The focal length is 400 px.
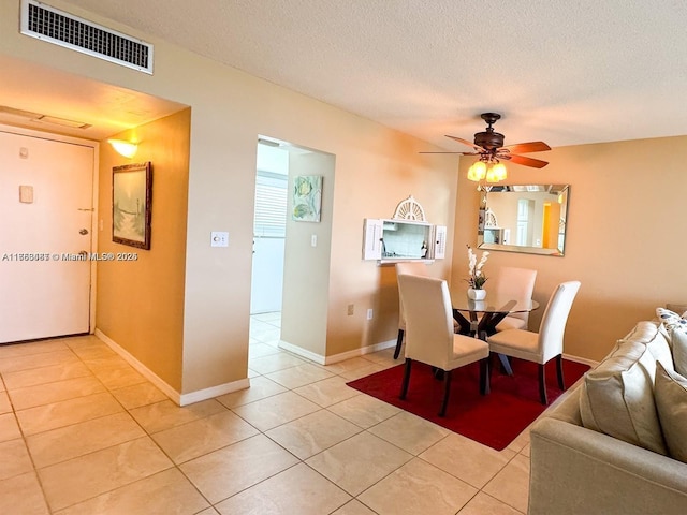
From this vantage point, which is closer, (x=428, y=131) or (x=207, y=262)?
(x=207, y=262)

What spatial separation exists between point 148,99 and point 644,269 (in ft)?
14.9

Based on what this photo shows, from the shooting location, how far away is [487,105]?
128 inches

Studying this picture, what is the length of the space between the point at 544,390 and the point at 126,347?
141 inches

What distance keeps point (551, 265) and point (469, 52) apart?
295 cm

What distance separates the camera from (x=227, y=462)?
216 cm

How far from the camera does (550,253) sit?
14.6 feet

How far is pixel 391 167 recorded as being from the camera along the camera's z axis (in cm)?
419

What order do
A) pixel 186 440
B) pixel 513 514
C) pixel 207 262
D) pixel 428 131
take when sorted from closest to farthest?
1. pixel 513 514
2. pixel 186 440
3. pixel 207 262
4. pixel 428 131

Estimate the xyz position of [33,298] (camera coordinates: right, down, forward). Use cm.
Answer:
(-304, 41, 391)

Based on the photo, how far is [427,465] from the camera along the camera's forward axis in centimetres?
225

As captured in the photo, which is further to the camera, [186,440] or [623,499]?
[186,440]

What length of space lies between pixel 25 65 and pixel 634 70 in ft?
11.4

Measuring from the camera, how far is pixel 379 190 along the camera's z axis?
4078 millimetres

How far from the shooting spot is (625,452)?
3.98 ft

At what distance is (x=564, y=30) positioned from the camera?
205 cm

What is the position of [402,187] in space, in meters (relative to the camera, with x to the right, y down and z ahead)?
(0.64, -0.76, 4.34)

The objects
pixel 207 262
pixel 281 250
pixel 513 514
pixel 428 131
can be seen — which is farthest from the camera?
pixel 281 250

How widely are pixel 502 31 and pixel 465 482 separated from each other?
2.38 m

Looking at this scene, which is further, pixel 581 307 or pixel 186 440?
pixel 581 307

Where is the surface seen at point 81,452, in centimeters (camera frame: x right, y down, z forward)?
(-144, 107, 220)

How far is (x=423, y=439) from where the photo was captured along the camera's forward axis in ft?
8.27

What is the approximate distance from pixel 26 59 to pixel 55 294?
109 inches
